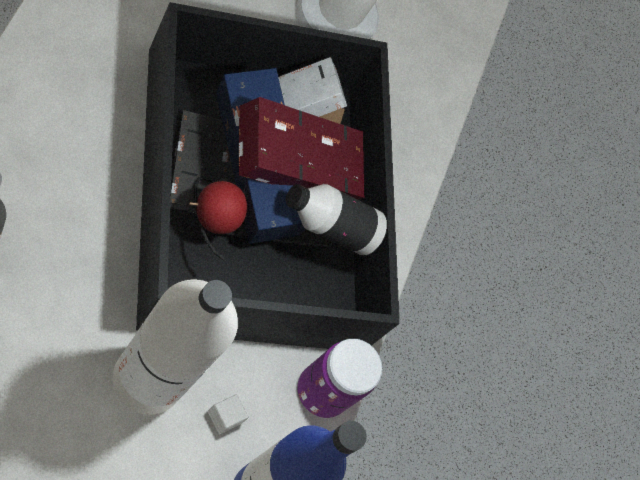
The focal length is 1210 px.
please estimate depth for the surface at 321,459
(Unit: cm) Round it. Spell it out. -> one hundred twenty-four centimetres
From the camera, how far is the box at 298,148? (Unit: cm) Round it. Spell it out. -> one hundred forty-nine centimetres
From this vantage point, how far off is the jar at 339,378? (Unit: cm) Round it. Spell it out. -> one hundred forty-two centimetres
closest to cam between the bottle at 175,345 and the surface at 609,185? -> the bottle at 175,345
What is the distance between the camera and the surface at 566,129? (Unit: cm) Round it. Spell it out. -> two hundred seventy-two centimetres
